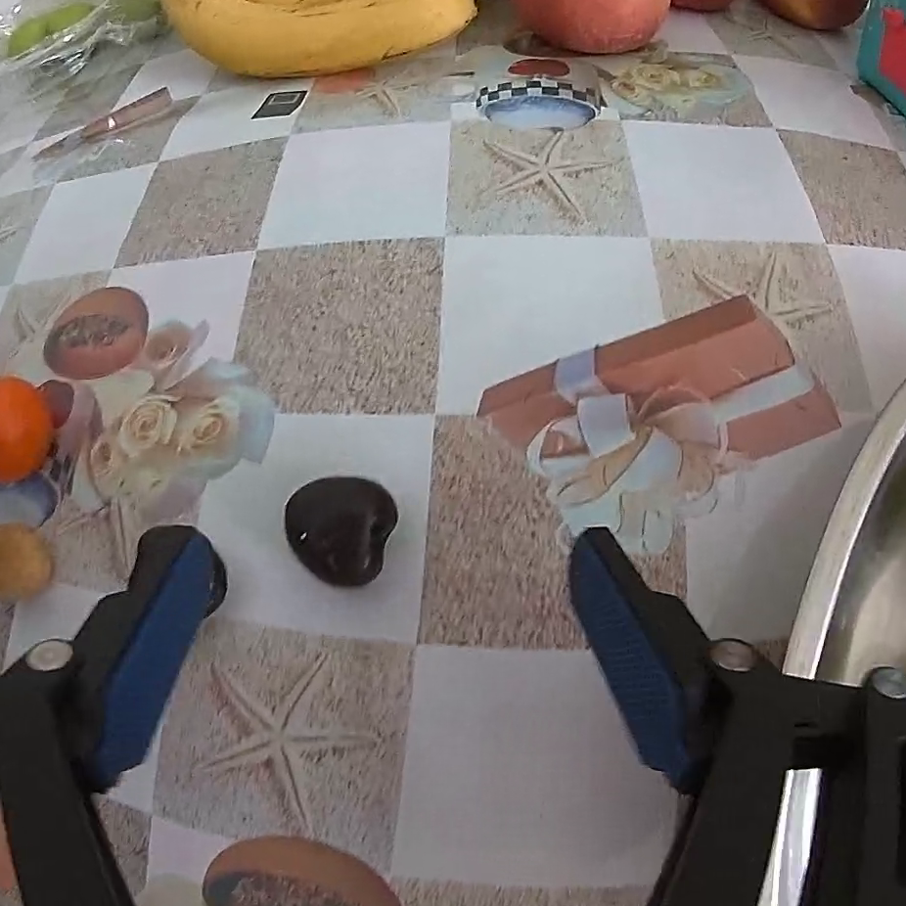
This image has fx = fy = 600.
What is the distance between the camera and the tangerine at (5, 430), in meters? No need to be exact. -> Looks like 0.17 m.
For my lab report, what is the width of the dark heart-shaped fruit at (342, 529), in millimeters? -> That'd be about 26 mm.
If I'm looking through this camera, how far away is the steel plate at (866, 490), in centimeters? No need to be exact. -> Roughly 10 cm.
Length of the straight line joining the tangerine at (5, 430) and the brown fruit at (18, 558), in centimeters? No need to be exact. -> Close to 4 cm.
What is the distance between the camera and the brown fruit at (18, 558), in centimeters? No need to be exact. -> Roughly 15 cm from the viewpoint.
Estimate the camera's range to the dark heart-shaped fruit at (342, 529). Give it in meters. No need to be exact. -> Roughly 0.13 m from the viewpoint.
